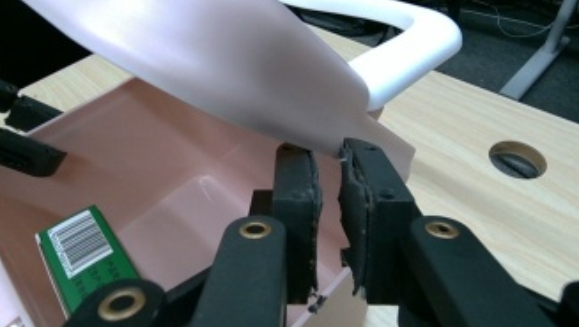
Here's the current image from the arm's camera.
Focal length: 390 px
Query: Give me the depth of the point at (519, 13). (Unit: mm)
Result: about 1726 mm
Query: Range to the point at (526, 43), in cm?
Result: about 157.3 cm
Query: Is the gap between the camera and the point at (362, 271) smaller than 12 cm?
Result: yes
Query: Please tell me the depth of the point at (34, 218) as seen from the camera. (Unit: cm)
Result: about 27.0 cm
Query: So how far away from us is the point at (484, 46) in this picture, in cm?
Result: about 158.6 cm
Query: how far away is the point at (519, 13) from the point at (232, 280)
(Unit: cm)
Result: about 210.5 cm
